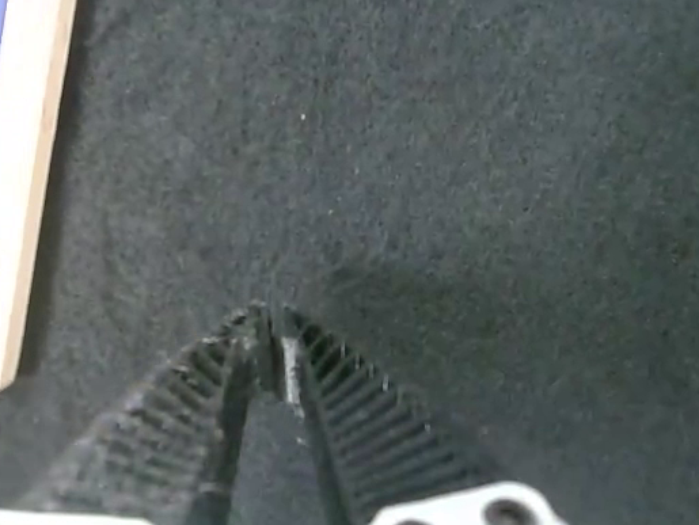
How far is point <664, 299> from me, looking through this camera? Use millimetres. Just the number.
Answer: 152
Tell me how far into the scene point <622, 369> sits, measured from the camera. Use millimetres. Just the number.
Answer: 153
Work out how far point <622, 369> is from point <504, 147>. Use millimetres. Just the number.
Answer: 61
